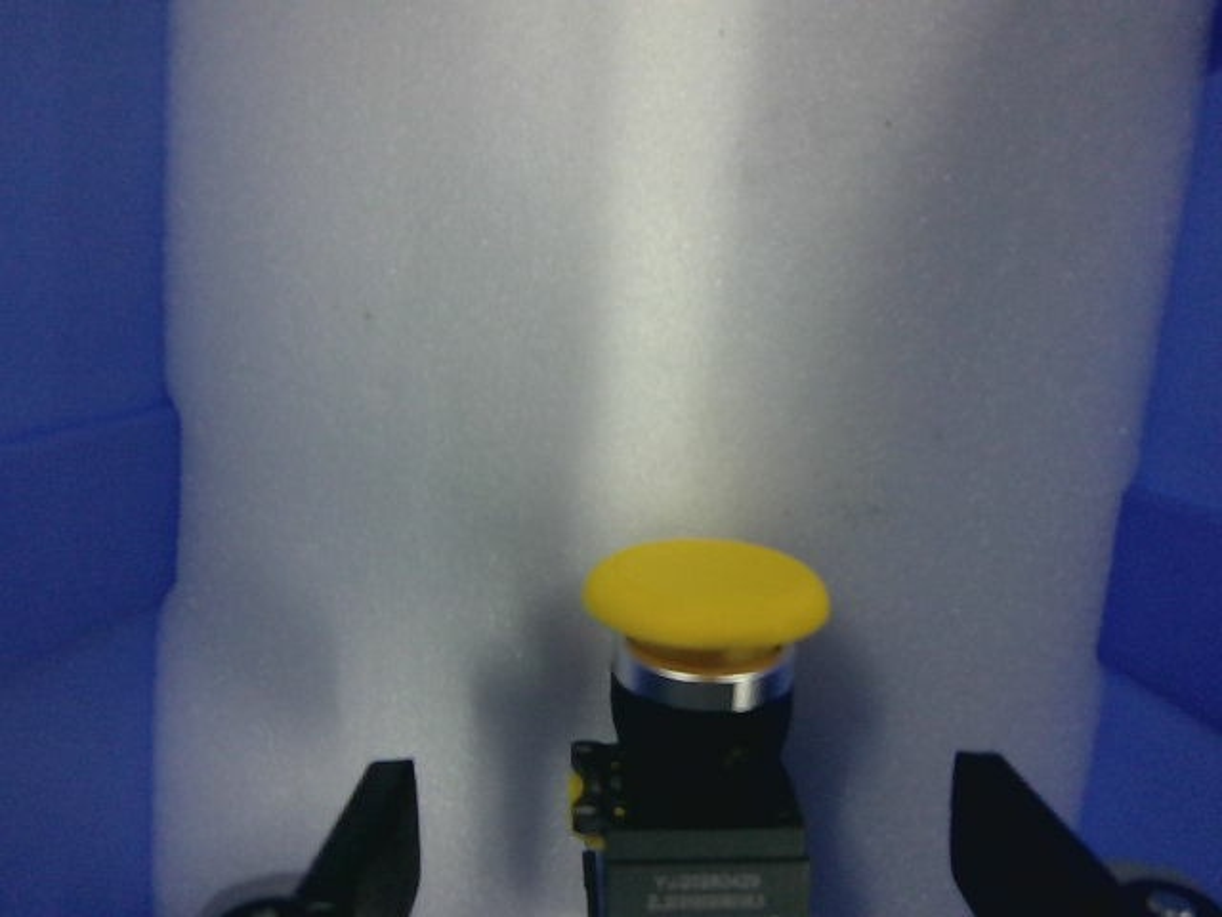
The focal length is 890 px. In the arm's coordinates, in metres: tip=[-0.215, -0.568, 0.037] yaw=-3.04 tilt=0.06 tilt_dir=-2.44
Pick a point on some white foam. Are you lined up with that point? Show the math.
White foam: pixel (548, 285)
Spot straight below the gripper: (680, 778)
Gap right in the image: about -0.021 m
Gap up in the image: about 0.088 m
Image right, in the arm's axes = (cos(yaw), sin(yaw)) = (cos(-3.04), sin(-3.04)) = (-0.995, -0.101)
Image up, in the arm's axes = (-sin(yaw), cos(yaw)) = (0.101, -0.995)
Move = gap right * image right + gap up * image up = -0.021 * (-0.995, -0.101) + 0.088 * (0.101, -0.995) = (0.030, -0.085) m
Goal = tip + move = (-0.215, -0.568) + (0.030, -0.085) = (-0.185, -0.653) m
Distance to move = sqrt(0.030^2 + (-0.085)^2) = 0.090 m
Lined up (within 0.02 m)? 0.090 >= 0.02, so no
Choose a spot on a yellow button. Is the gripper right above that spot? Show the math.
Yellow button: pixel (690, 593)
Spot straight below the gripper: (680, 778)
Gap right in the image: about 0.001 m
Gap up in the image: about 0.037 m
Image right, in the arm's axes = (cos(yaw), sin(yaw)) = (cos(-3.04), sin(-3.04)) = (-0.995, -0.101)
Image up, in the arm's axes = (-sin(yaw), cos(yaw)) = (0.101, -0.995)
Move = gap right * image right + gap up * image up = 0.001 * (-0.995, -0.101) + 0.037 * (0.101, -0.995) = (0.003, -0.037) m
Goal = tip + move = (-0.215, -0.568) + (0.003, -0.037) = (-0.212, -0.605) m
Distance to move = sqrt(0.003^2 + (-0.037)^2) = 0.037 m
Lined up (within 0.02 m)? 0.037 >= 0.02, so no
